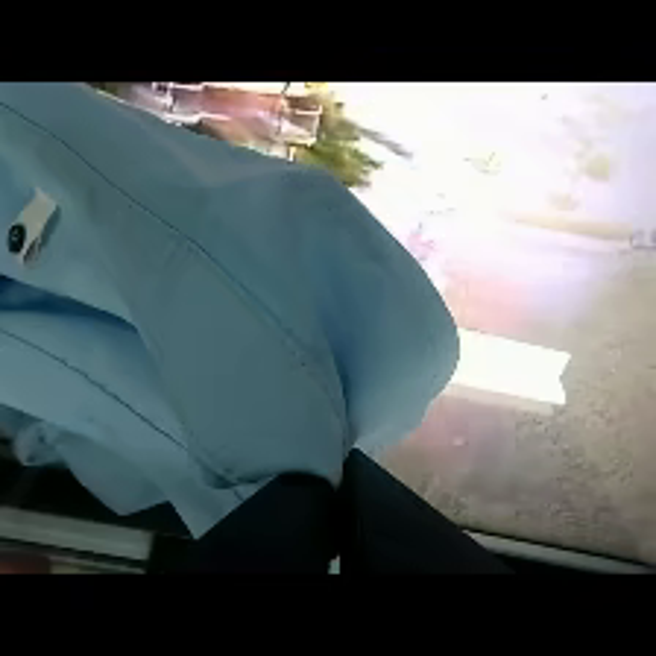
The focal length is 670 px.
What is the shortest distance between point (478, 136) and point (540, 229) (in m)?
0.07

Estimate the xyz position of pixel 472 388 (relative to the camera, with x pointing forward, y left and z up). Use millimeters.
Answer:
(420, -117, -15)

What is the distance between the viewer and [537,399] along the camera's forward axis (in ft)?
1.40

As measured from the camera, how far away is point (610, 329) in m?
0.41

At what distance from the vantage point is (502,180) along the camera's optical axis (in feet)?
1.19

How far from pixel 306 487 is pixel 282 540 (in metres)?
0.03

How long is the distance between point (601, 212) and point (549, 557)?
0.802ft

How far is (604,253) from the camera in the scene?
15.24 inches

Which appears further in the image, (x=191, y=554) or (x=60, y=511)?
(x=60, y=511)

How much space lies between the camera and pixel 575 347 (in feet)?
1.35

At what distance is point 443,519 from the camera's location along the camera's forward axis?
0.12m

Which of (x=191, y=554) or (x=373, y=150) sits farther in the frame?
(x=373, y=150)

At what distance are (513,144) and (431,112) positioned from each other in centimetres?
4.9

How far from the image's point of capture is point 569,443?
44.5cm

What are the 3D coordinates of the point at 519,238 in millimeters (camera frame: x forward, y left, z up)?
(379, -131, 71)

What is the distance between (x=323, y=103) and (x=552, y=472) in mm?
285

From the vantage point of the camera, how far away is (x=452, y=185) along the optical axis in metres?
0.36

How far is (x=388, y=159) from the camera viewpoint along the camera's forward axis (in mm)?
352

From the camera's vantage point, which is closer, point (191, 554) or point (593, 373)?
point (191, 554)

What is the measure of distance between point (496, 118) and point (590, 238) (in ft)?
0.30

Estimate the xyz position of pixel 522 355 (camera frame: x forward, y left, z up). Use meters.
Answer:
(0.412, -0.145, 0.005)
